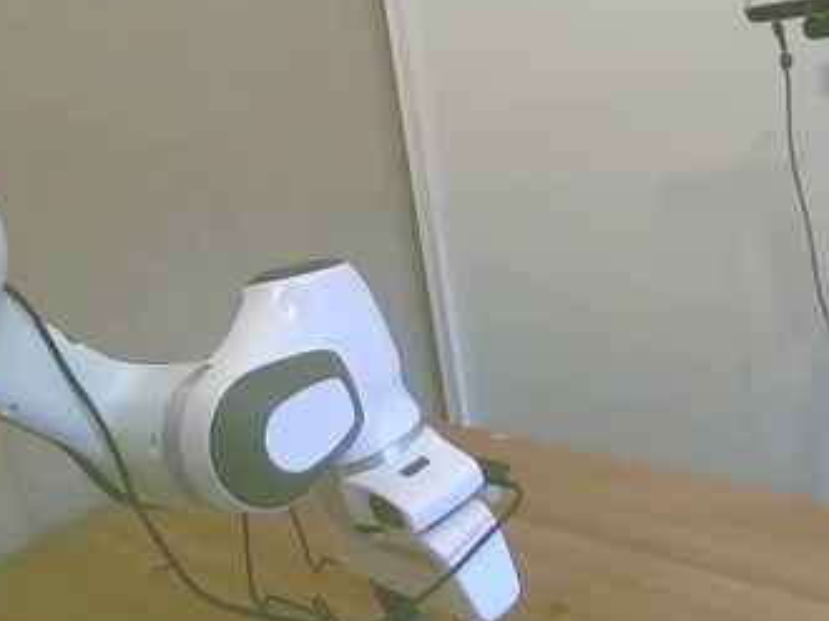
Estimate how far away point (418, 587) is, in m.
0.692
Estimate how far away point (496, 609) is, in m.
0.639
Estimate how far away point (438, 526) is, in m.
0.633
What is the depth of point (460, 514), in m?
0.641
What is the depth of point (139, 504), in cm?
64.9
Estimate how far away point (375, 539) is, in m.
0.720
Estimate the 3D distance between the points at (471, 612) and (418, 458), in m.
0.105
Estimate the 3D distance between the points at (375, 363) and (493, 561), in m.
0.150
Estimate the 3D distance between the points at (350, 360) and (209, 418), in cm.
10.5
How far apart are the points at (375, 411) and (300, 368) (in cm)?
7.8
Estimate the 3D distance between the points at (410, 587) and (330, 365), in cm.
19.4
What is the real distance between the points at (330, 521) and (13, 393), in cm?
27.2
